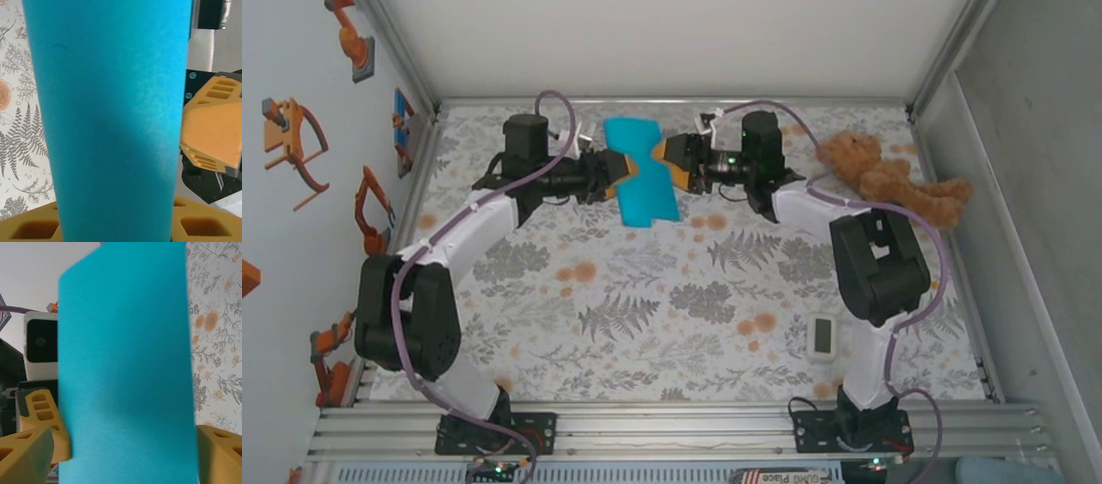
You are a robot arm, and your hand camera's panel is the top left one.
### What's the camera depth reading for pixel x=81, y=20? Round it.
0.04m

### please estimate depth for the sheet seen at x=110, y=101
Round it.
0.04m

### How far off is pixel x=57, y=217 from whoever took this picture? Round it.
0.07m

